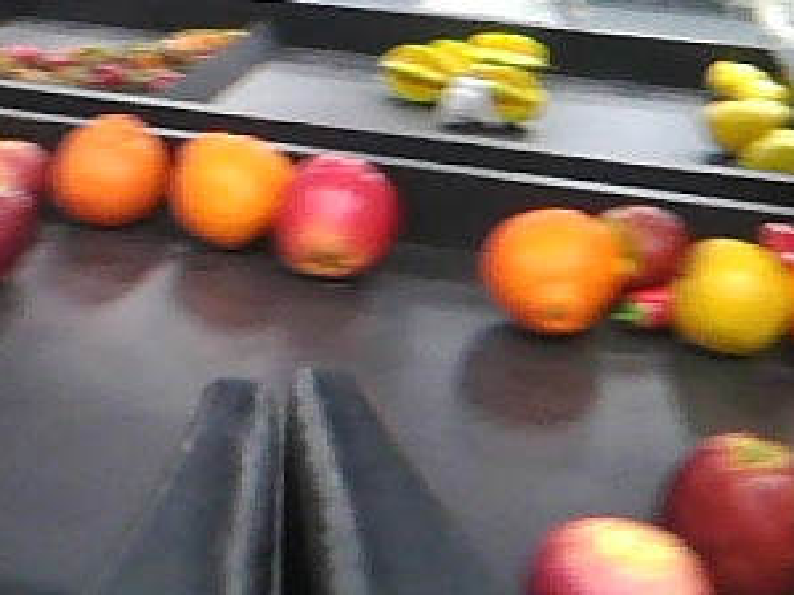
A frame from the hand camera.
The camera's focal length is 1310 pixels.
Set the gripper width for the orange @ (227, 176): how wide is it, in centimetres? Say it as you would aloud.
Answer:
Ten centimetres.
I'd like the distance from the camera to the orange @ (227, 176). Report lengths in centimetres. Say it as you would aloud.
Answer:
One hundred five centimetres.
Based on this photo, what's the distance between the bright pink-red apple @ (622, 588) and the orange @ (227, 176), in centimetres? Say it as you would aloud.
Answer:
Fifty-seven centimetres.
